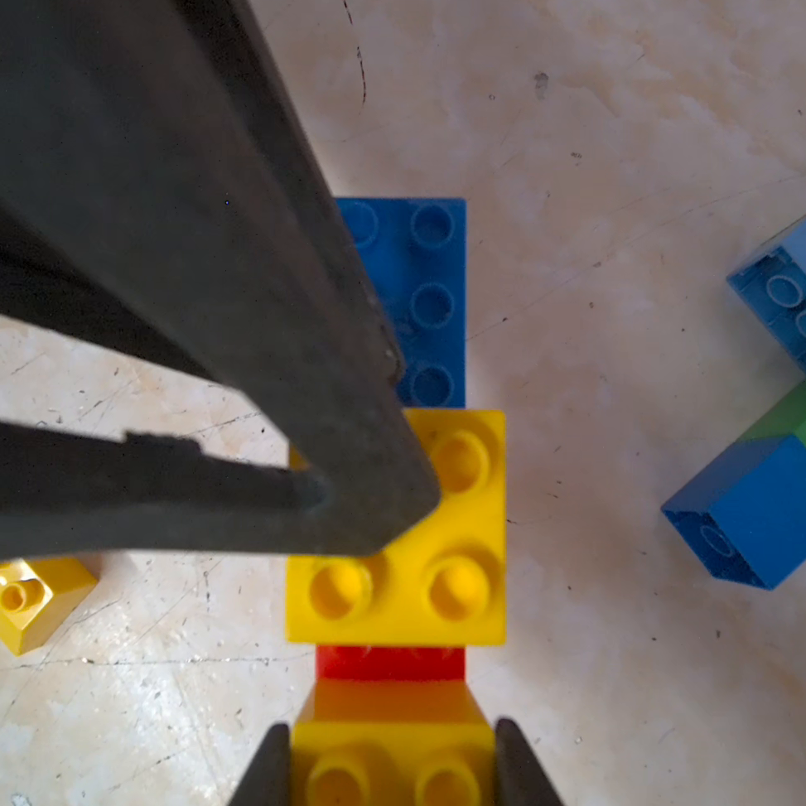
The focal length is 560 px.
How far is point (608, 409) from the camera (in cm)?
21.6
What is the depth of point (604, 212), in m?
0.223
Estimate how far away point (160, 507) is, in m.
0.059
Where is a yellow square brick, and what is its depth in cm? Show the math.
Pixel: (393, 746)
Opposite edges: (290, 788), (493, 791)
Span in pixels = √((493 - 290)² + (791 - 788)²) = 203 px
Real span ≈ 3.0 cm
Distance = focal length × real span / span in pixels = 560 × 3.0 / 203 = 8.3 cm
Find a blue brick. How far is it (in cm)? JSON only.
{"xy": [762, 508], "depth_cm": 18.1}
